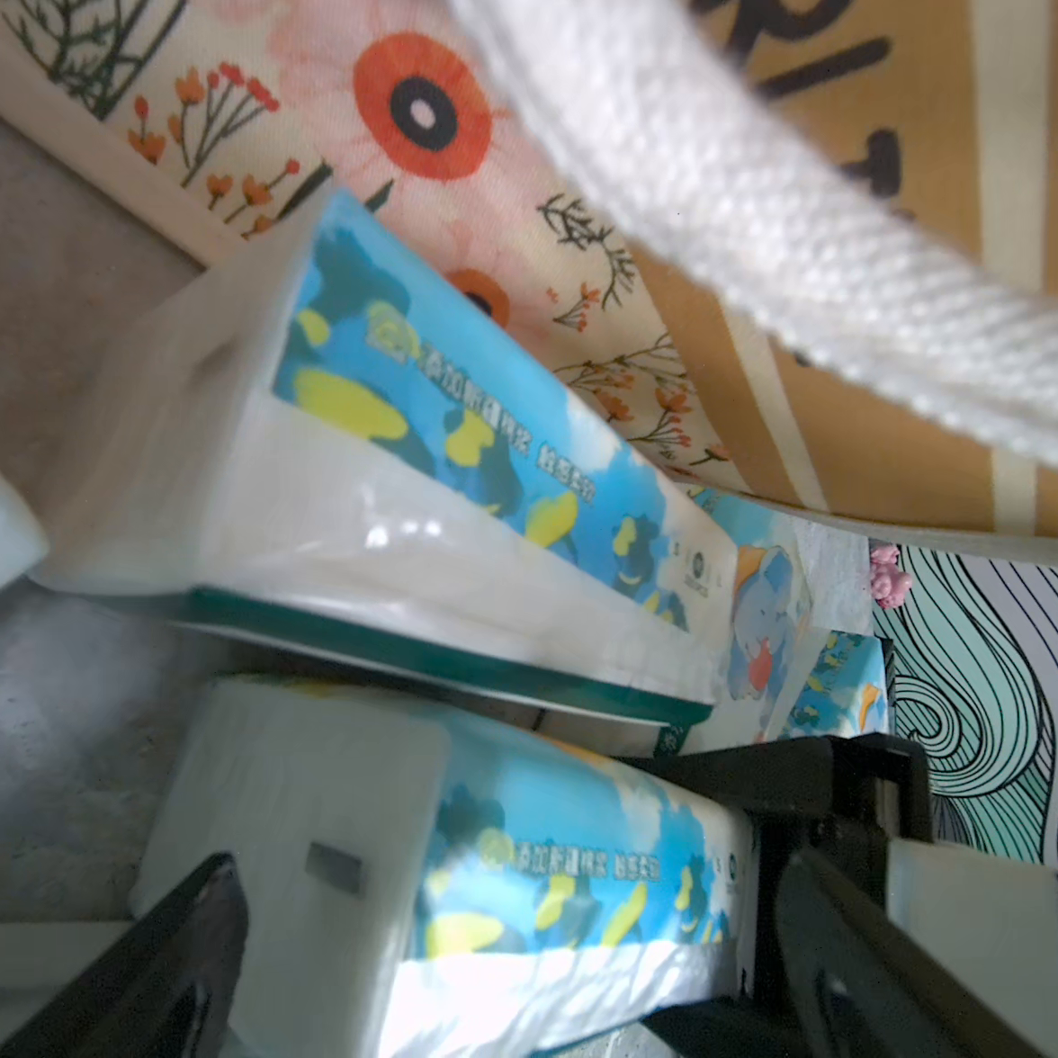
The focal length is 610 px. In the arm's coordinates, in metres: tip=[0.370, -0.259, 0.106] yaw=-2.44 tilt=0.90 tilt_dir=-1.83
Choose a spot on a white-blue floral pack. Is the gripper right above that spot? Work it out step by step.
White-blue floral pack: pixel (497, 894)
Spot straight below the gripper: (488, 857)
Gap right in the image ≈ 0.001 m
Gap up in the image ≈ -0.006 m
Image right, in the arm's axes = (cos(yaw), sin(yaw)) = (cos(-2.44), sin(-2.44)) = (-0.764, -0.645)
Image up, in the arm's axes = (-sin(yaw), cos(yaw)) = (0.645, -0.764)
Move = gap right × image right + gap up × image up = 0.001 × (-0.764, -0.645) + (-0.006) × (0.645, -0.764) = (-0.005, 0.004) m
New position = tip + move = (0.370, -0.259) + (-0.005, 0.004) = (0.365, -0.255) m
Distance to move = √((-0.005)² + 0.004²) = 0.006 m
Lined up (within 0.02 m)? 0.006 < 0.02, so yes
